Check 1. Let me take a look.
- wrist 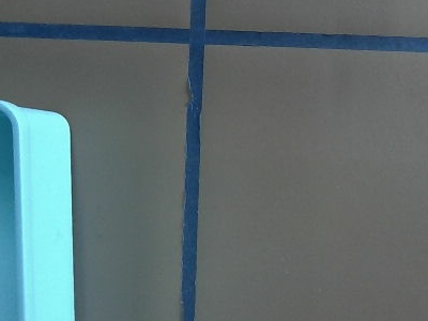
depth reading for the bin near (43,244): 28.7cm.
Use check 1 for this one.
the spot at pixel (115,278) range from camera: 35.7cm.
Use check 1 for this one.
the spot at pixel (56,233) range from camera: 31.0cm.
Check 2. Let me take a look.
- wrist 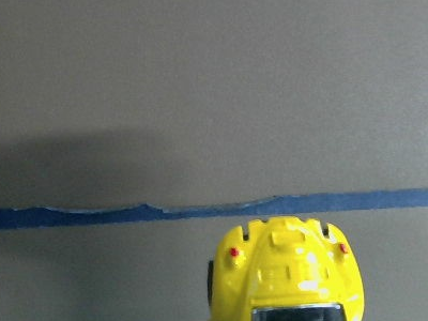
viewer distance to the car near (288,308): 12.7cm.
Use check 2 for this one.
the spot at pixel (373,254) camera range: 25.8cm.
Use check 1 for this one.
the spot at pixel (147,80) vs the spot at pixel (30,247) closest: The spot at pixel (30,247).
